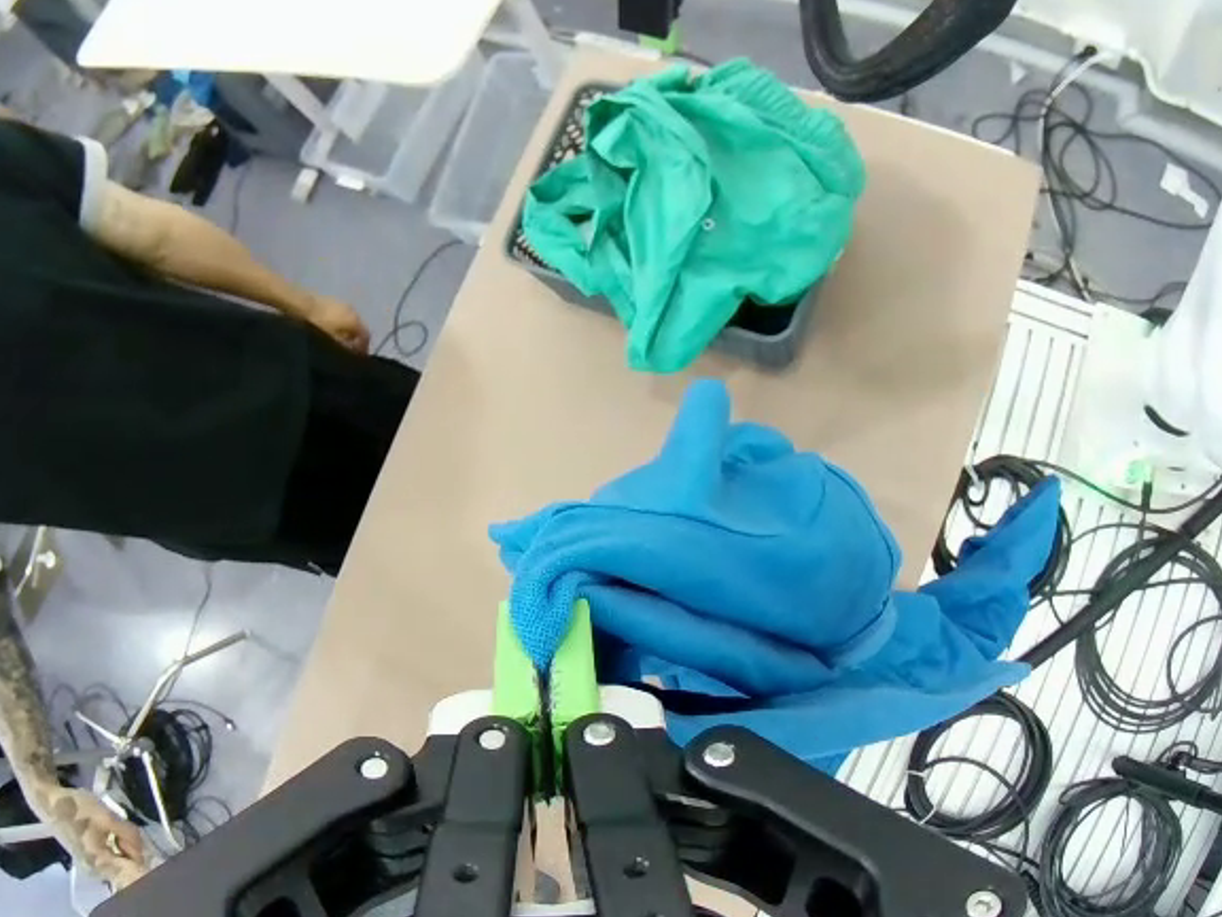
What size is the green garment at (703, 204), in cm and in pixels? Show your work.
True span: about 22.7 cm
Edge pixels: (610, 93), (786, 303)
Span in pixels = sqrt((786 - 610)^2 + (303 - 93)^2) = 274 px
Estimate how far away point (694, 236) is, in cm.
60.1
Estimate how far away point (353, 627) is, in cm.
86.1
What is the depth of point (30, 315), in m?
0.564
